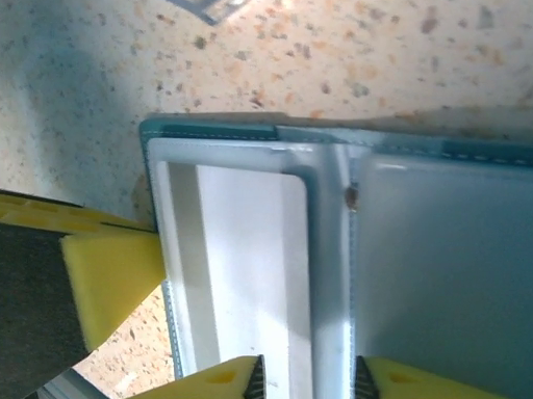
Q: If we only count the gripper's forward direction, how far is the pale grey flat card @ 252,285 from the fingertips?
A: Approximately 23 mm
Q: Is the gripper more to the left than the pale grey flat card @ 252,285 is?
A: Nope
